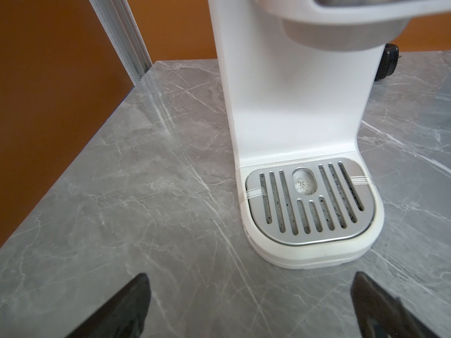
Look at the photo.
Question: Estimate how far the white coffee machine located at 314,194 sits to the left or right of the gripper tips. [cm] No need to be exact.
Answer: 5 cm to the right.

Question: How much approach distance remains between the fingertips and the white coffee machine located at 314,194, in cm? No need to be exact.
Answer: ~8 cm.

